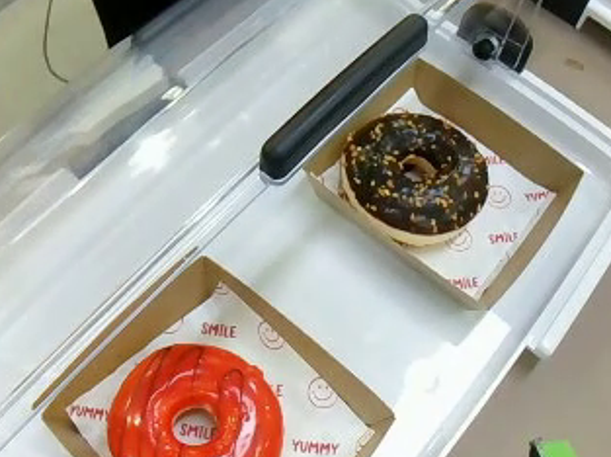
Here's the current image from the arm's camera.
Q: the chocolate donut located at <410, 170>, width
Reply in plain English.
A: Around 0.091 m across.
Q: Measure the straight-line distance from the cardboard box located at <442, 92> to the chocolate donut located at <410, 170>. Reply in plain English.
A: It's about 0.076 m.
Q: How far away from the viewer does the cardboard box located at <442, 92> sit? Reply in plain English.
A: Its depth is about 0.480 m.
